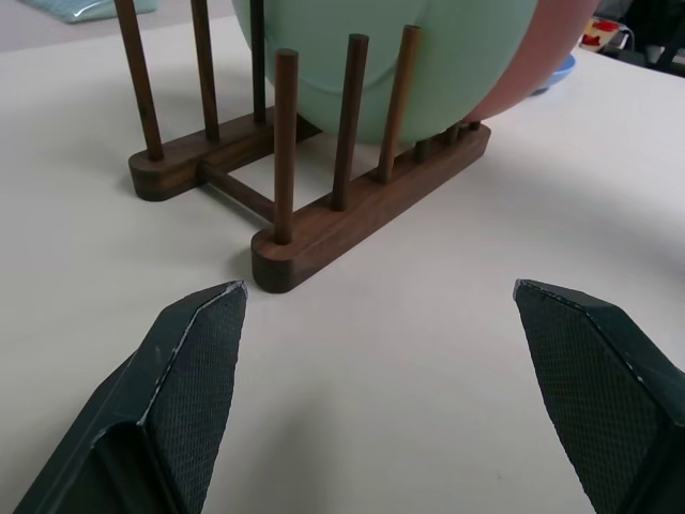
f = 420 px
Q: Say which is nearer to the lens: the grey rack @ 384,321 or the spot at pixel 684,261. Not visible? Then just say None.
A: None
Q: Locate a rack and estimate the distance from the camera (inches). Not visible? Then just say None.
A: 353,213, 8 inches
